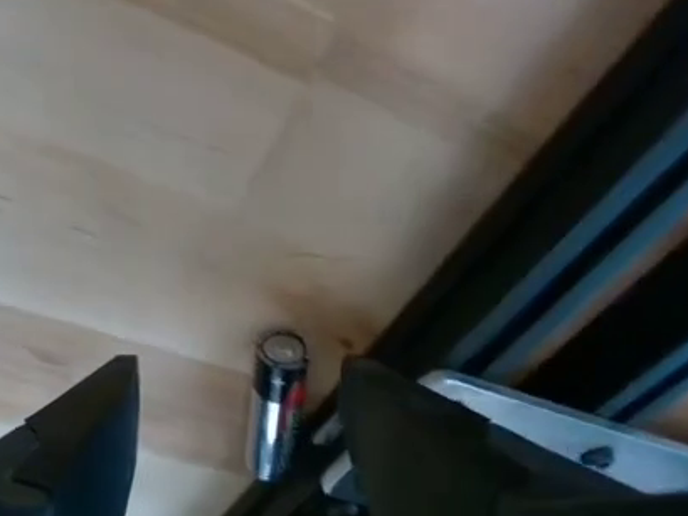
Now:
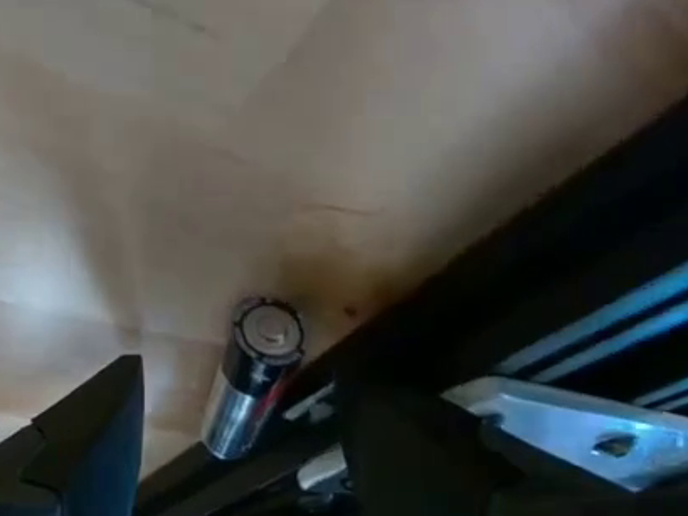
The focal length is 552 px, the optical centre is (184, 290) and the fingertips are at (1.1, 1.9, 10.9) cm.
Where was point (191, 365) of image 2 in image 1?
[235, 397]
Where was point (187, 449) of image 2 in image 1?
[246, 490]
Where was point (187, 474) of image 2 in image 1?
[243, 513]
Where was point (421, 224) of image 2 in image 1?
[378, 268]
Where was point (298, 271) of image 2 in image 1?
[297, 306]
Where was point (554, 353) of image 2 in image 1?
[489, 345]
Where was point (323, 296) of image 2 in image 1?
[321, 327]
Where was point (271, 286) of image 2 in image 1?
[280, 319]
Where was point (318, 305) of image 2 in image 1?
[318, 334]
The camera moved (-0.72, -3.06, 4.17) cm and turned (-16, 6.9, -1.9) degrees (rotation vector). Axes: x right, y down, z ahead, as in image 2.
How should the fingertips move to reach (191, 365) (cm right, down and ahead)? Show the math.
In image 1: (235, 397)
Lens distortion: small
Without the rotation = (235, 397) rotated by (16, -6.9, 1.9) degrees = (167, 242)
Disparity in y = 242 - 365 = -123 px
Pixels from centre = 242 - 290 = -48 px
Depth = (focal length * move down - pixels from centre * move ahead) / disparity = (552 * (-3.06) - (-48) * 4.17) / (-123) = (-1689.12 - (-200.16)) / (-123) = -1488.96 / (-123) = 12.1 cm
Right of the camera = (x - centre x) * depth / focal length = (191 - 184) * 12.1 / 552 = 0.2 cm
Down from the camera = (y - centre y) * depth / focal length = (365 - 290) * 12.1 / 552 = 1.6 cm
From the fingertips = (right, down, depth) - fingertips = (0.2, 1.6, 12.1) - (1.1, 1.9, 10.9) = (-0.9, -0.3, 1.2) cm
Is that point where the fingertips would close? maybe
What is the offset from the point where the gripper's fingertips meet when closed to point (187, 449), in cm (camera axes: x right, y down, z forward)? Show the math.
In image 1: (246, 490)
Lens distortion: small
Without the rotation = (246, 490) rotated by (16, -6.9, 1.9) degrees = (173, 328)
Disparity in y = 328 - 449 = -121 px
Pixels from centre = 328 - 290 = 38 px
Depth = (focal length * move down - pixels from centre * move ahead) / disparity = (552 * (-3.06) - 38 * 4.17) / (-121) = (-1689.12 - 158.46) / (-121) = -1847.58 / (-121) = 15.3 cm
Right of the camera = (x - centre x) * depth / focal length = (187 - 184) * 15.3 / 552 = 0.1 cm
Down from the camera = (y - centre y) * depth / focal length = (449 - 290) * 15.3 / 552 = 4.4 cm
From the fingertips = (right, down, depth) - fingertips = (0.1, 4.4, 15.3) - (1.1, 1.9, 10.9) = (-1.0, 2.5, 4.4) cm
Is that point where the fingertips would close? no
